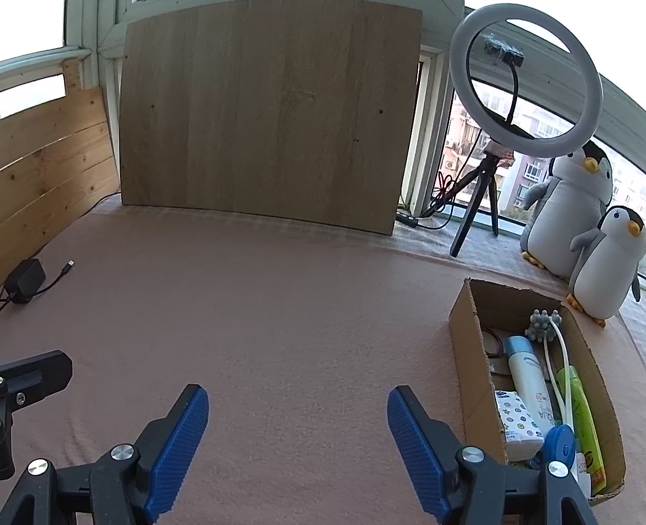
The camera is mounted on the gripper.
Input: Tell me the distance from the viewpoint to the tripod at [489, 166]. Reply in plain English.
Output: The tripod at [489, 166] lies at roughly 481 mm from the camera.
Input: Tell me the distance from the viewpoint to the long cardboard box at [467, 357]. Reply in plain English.
Output: The long cardboard box at [467, 357] lies at roughly 283 mm from the camera.
Input: Tell me the distance from the viewpoint to the grey massager at [544, 326]. Reply in plain English.
Output: The grey massager at [544, 326] lies at roughly 318 mm from the camera.
Input: Tell me the distance from the viewpoint to pixel [401, 299]. Reply in plain English.
Output: Pixel [401, 299] lies at roughly 392 mm from the camera.
Input: Tell me the distance from the viewpoint to the pink cloth at [285, 321]. Reply in plain English.
Output: The pink cloth at [285, 321] lies at roughly 341 mm from the camera.
Input: Tell me the distance from the viewpoint to the white bottle at [527, 375]. Reply in plain English.
Output: The white bottle at [527, 375] lies at roughly 258 mm from the camera.
Input: farther from camera: pixel [98, 410] or pixel [62, 456]? Reply in plain English.
Output: Comparing how far pixel [98, 410] and pixel [62, 456] are from the camera, the farther is pixel [98, 410].
